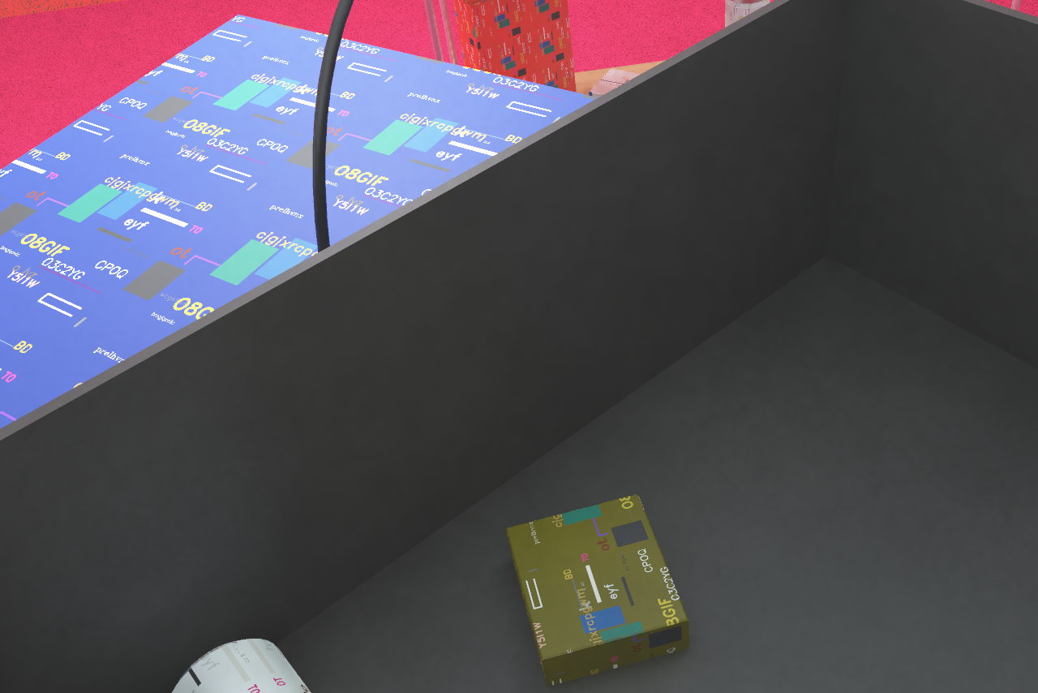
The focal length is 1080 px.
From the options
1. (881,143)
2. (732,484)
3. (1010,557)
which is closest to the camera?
(1010,557)

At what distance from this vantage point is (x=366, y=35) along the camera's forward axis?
8.252 ft

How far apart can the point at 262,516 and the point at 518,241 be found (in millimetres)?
191

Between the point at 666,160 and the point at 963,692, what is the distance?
1.033 ft

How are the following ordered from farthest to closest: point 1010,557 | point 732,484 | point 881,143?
point 881,143 > point 732,484 > point 1010,557

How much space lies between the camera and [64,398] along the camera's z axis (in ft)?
1.445

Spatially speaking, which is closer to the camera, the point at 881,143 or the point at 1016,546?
the point at 1016,546

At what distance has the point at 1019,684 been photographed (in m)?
0.529

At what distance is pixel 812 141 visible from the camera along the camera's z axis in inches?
27.21

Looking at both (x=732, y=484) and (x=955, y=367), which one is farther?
(x=955, y=367)

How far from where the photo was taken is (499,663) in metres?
0.572

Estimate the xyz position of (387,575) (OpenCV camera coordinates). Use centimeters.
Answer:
(-7.6, 13.2, 62.2)

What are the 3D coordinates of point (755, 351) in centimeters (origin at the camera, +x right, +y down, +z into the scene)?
(15.6, 0.3, 71.5)

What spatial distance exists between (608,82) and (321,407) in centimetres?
121.3

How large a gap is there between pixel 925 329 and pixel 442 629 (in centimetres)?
37.0

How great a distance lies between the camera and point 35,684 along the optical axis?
501 mm

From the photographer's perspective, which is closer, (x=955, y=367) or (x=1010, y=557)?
(x=1010, y=557)

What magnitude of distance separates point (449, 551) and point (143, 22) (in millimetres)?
2458

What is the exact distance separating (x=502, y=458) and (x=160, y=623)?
8.40 inches

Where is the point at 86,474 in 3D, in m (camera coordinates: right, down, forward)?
(-0.185, 0.055, 0.461)

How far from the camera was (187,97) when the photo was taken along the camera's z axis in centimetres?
106.9

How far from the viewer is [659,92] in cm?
57.5

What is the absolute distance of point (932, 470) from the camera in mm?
628
